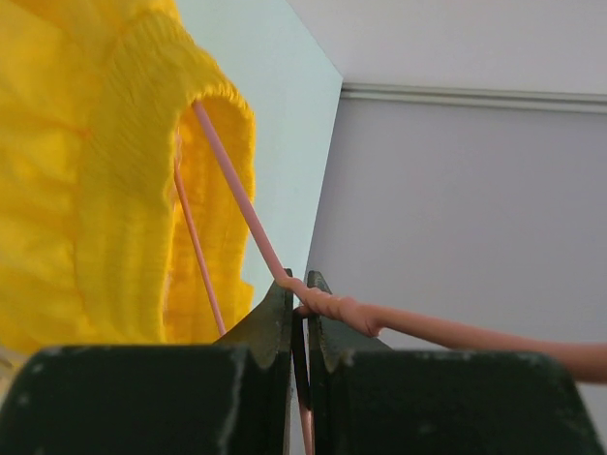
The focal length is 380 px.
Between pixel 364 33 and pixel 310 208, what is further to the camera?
pixel 310 208

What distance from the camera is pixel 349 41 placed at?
2.269 ft

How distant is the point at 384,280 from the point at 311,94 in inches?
16.94

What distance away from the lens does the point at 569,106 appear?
722 millimetres

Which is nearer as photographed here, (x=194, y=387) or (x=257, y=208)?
(x=194, y=387)

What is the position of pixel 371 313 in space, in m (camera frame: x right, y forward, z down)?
(0.017, 0.093, 0.021)

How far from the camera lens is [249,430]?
0.043m

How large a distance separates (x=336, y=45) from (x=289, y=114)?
0.596ft

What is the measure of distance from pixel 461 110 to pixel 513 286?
383 mm

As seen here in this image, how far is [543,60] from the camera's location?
613 millimetres

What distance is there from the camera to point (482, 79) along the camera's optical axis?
734 millimetres

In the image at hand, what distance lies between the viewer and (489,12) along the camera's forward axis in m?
0.517

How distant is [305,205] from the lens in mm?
799

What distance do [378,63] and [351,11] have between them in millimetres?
191

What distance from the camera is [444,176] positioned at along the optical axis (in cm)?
81.9

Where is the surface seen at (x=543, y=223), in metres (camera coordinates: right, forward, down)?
(0.473, 0.736, -0.009)

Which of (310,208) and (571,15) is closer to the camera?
(571,15)

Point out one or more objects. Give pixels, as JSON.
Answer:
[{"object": "ribbed waistband", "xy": [137, 189]}]
